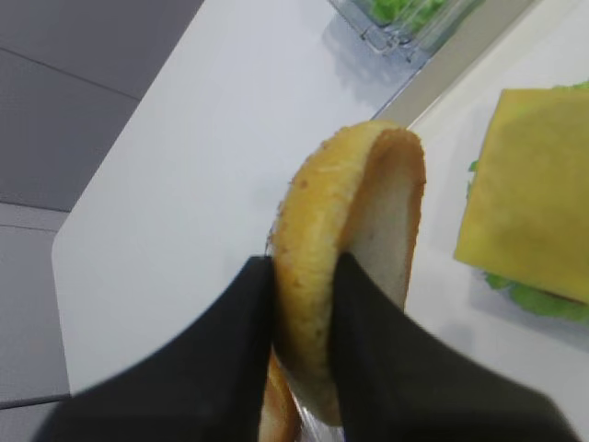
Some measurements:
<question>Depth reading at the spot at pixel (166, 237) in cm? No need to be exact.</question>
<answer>Approximately 51 cm</answer>
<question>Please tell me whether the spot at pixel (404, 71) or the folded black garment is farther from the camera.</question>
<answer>This image doesn't seem to have a folded black garment in it.</answer>
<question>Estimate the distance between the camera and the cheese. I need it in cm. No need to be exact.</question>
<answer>Approximately 21 cm</answer>
